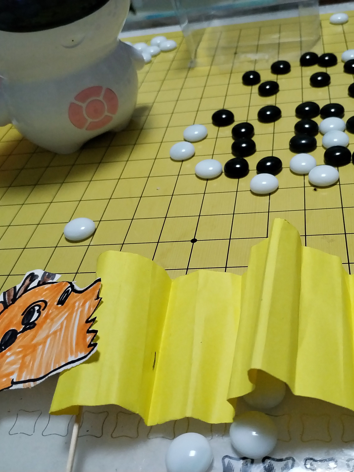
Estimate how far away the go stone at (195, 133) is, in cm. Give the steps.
Edges: (183, 133), (207, 133)
Physical size ≈ 2.0 cm
Apparent size = 207 − 183 = 24 px
Focal length ≈ 470 px
Depth = focal length × physical size ÷ apparent size = 470 × 2.0 ÷ 24 = 39.2 cm
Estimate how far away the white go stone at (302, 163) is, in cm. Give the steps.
Edges: (289, 163), (316, 164)
Physical size ≈ 1.9 cm
Apparent size = √((316 − 289)² + (164 − 163)²) = 27 px
Depth = focal length × physical size ÷ apparent size = 470 × 1.9 ÷ 27 = 33.1 cm
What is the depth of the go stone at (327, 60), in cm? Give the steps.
Edges: (317, 60), (337, 60)
Physical size ≈ 1.9 cm
Apparent size = 337 − 317 = 20 px
Depth = focal length × physical size ÷ apparent size = 470 × 1.9 ÷ 20 = 44.6 cm
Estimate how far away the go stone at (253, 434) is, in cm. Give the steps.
Edges: (229, 434), (277, 434)
Physical size ≈ 2.0 cm
Apparent size = 277 − 229 = 48 px
Depth = focal length × physical size ÷ apparent size = 470 × 2.0 ÷ 48 = 19.6 cm
